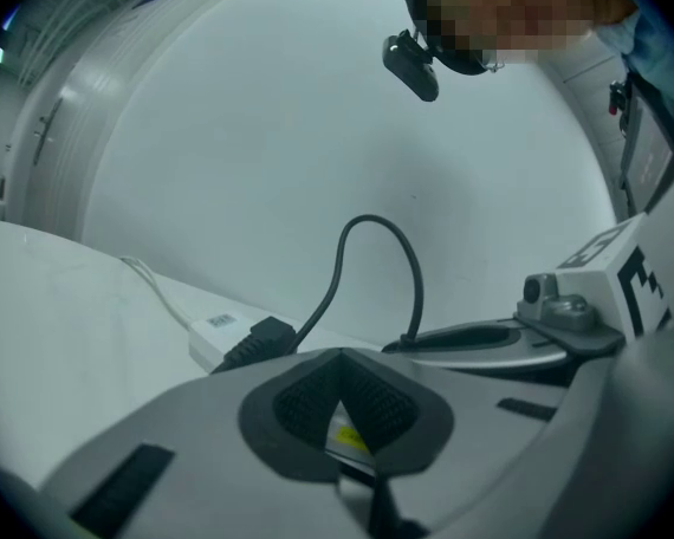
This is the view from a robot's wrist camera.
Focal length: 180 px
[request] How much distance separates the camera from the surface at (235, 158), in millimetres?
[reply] Around 265 mm
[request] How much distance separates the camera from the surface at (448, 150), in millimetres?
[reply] Around 228 mm
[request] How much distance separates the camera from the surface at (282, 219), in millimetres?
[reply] Around 290 mm
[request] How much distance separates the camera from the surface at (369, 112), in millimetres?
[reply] Around 219 mm
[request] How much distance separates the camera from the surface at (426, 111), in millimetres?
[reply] Around 213 mm
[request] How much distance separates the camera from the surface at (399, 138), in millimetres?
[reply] Around 228 mm
